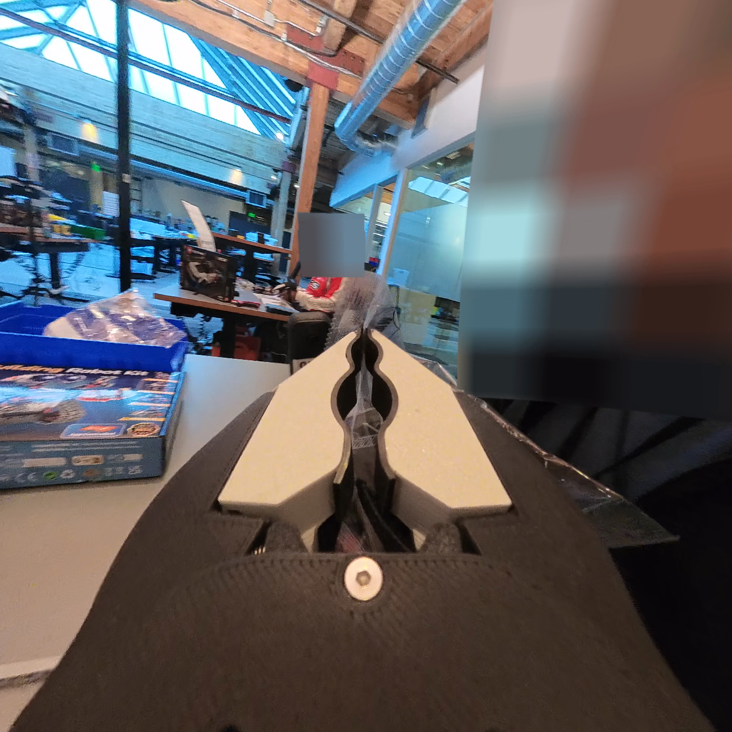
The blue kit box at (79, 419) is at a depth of 37.4 centimeters.
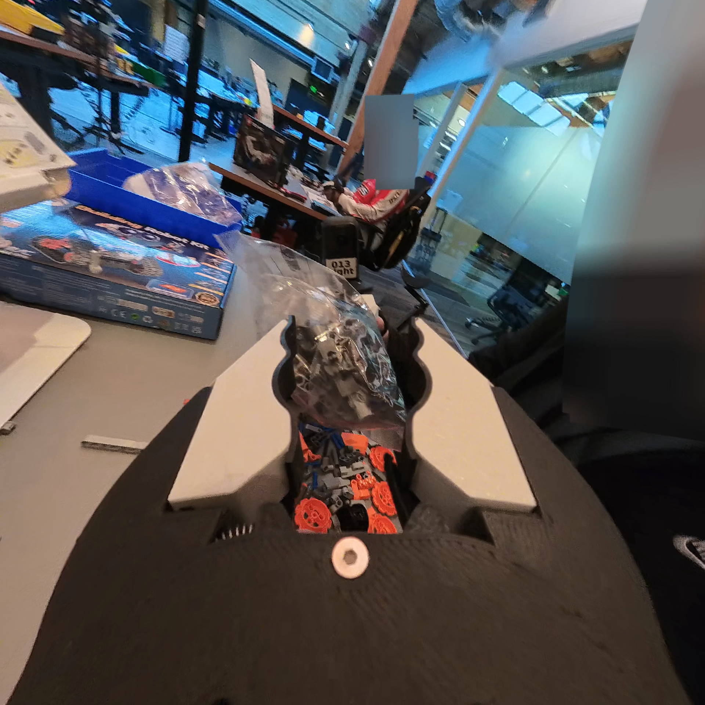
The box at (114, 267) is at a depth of 40.3 centimeters.
